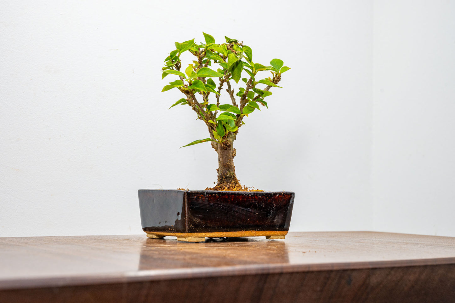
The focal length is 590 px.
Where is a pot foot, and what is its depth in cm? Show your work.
Location: (191, 239)
Opposite edges: (177, 238), (204, 239)
Size in pixels = sqrt((204 - 177)^2 + (239 - 238)^2) = 27 px
Actual size ≈ 2.6 cm
Depth = focal length * actual size / size in pixels = 590 * 2.6 / 27 = 56.8 cm
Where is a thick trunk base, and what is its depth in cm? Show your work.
Location: (228, 170)
Opposite edges: (223, 141), (231, 191)
Size in pixels = sqrt((231 - 223)^2 + (191 - 141)^2) = 51 px
Actual size ≈ 5.2 cm
Depth = focal length * actual size / size in pixels = 590 * 5.2 / 51 = 60.2 cm
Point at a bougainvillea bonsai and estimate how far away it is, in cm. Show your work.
Location: (207, 87)
Opposite edges: (212, 37), (236, 190)
Size in pixels = sqrt((236 - 212)^2 + (190 - 37)^2) = 155 px
Actual size ≈ 16.1 cm
Depth = focal length * actual size / size in pixels = 590 * 16.1 / 155 = 61.3 cm
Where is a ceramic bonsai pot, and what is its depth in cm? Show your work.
Location: (214, 214)
Opposite edges: (140, 212), (291, 214)
Size in pixels = sqrt((291 - 140)^2 + (214 - 212)^2) = 151 px
Actual size ≈ 14.6 cm
Depth = focal length * actual size / size in pixels = 590 * 14.6 / 151 = 57.0 cm
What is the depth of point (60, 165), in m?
0.684
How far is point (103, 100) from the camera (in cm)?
71.4
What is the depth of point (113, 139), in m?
0.718
